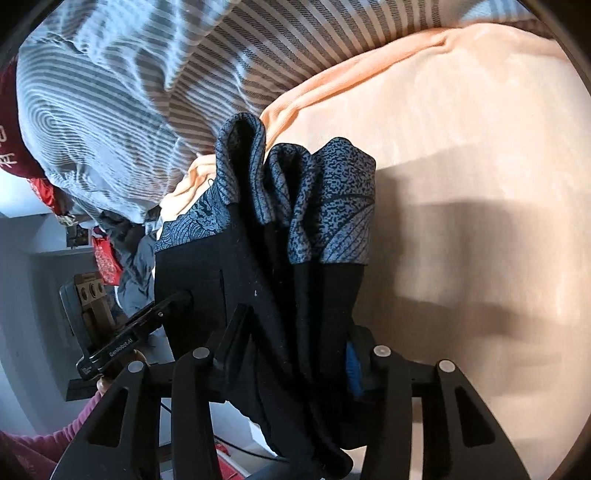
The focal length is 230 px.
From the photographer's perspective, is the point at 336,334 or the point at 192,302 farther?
the point at 192,302

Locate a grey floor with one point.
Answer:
(33, 314)

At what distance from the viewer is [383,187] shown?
0.159 metres

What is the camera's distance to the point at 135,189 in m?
0.466

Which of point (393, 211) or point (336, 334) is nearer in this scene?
point (336, 334)

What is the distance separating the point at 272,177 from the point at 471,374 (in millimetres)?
170

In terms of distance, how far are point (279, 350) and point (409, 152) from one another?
0.156 metres

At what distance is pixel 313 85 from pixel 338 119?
0.050 m

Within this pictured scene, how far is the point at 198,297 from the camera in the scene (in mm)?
201

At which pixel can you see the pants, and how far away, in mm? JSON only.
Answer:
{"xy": [266, 295], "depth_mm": 90}

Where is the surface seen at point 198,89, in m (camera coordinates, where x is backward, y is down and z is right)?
(-0.199, -0.185, -0.111)

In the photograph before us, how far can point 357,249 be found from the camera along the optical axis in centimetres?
8.8

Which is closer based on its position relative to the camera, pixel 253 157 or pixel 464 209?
pixel 253 157

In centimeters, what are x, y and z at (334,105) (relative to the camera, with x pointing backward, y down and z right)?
(-19.0, -14.2, 3.9)

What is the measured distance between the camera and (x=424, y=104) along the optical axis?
0.130 m

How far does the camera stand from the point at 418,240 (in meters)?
0.140

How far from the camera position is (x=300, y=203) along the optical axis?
3.49 inches

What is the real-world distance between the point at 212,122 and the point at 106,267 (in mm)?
1531

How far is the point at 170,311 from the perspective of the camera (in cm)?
20.1

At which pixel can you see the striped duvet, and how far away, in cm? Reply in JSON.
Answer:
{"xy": [129, 110], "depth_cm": 22.7}
